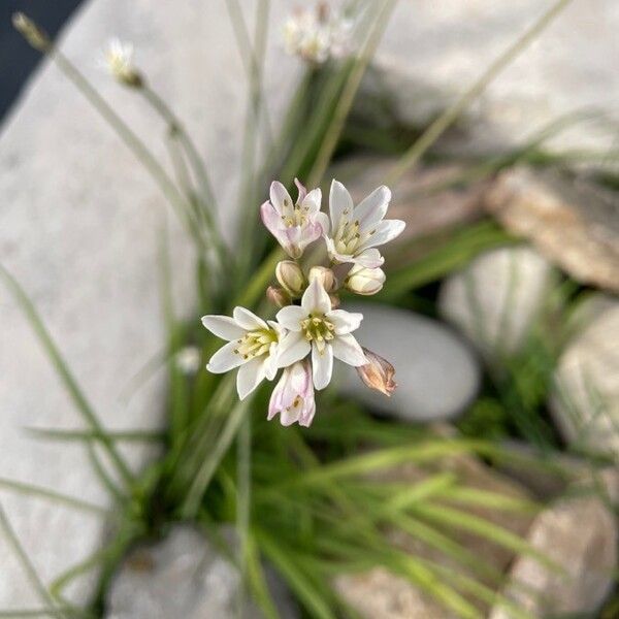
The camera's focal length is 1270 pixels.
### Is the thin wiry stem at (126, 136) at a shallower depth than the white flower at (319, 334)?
No.

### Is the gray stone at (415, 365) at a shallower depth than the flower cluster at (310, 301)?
No.

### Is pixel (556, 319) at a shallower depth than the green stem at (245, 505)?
No.

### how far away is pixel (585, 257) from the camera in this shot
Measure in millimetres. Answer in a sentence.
The camera sees pixel (585, 257) at a depth of 399mm.

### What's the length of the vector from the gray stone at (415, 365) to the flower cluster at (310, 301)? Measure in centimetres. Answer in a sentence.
Between the gray stone at (415, 365) and the flower cluster at (310, 301), the distance is 16.6cm.

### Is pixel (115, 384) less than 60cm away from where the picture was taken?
Yes.

